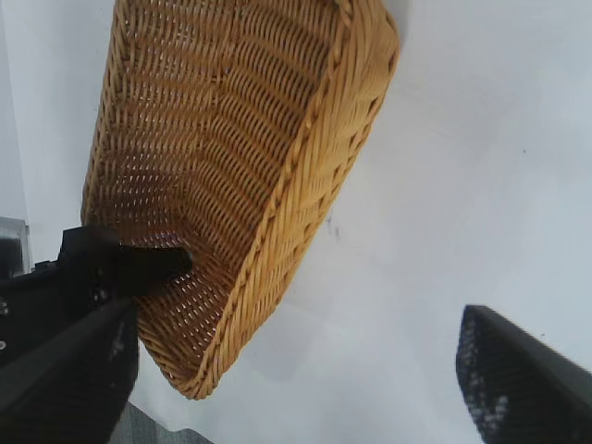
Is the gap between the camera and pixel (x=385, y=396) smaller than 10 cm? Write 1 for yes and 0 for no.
0
